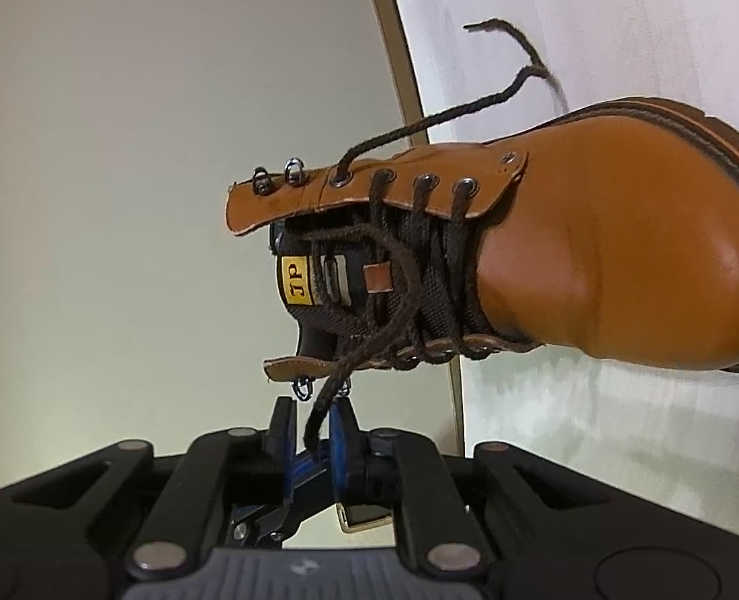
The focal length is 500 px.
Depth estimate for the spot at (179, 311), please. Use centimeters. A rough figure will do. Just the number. 171
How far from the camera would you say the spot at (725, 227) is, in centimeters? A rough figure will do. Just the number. 13
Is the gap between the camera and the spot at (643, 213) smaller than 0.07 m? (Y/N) N.
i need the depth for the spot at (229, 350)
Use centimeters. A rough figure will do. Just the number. 179
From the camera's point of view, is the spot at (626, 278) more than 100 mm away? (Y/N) Y.
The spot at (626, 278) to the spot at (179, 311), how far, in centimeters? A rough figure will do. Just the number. 173
